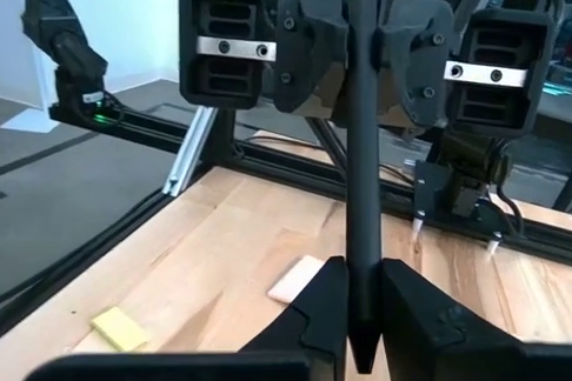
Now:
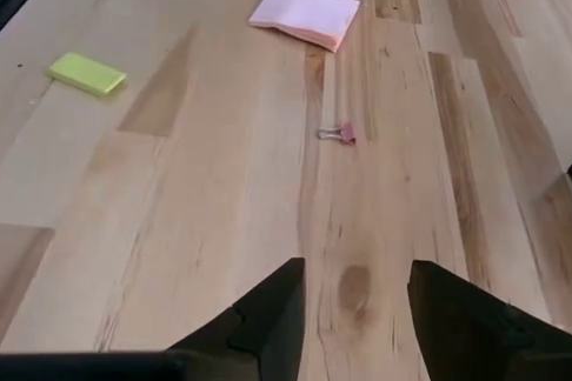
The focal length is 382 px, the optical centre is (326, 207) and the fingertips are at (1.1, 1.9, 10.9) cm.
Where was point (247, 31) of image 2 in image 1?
[265, 303]
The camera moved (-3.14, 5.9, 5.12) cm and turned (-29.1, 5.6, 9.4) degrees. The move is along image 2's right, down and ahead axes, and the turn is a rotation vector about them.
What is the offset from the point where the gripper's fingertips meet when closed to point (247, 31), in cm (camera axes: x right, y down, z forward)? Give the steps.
Same point in image 1: (265, 303)
Lens distortion: small
Without the rotation = (265, 303) rotated by (29.1, -5.6, -9.4) degrees = (226, 118)
Parallax in y = 118 - 31 = 87 px
Pixels from centre = 118 - 207 = -89 px
Depth = (focal length · move down - pixels from centre · move ahead) / parallax = (382 · 5.9 - (-89) · 5.12) / 87 = (2253.8 - (-455.68)) / 87 = 2709.48 / 87 = 31.1 cm
Right of the camera ≈ -6.5 cm
Down from the camera ≈ -14.5 cm
Offset = (right, down, depth) - fingertips = (-6.5, -14.5, 31.1) - (1.1, 1.9, 10.9) = (-7.6, -16.4, 20.2) cm
Would the fingertips close on that exact spot? no
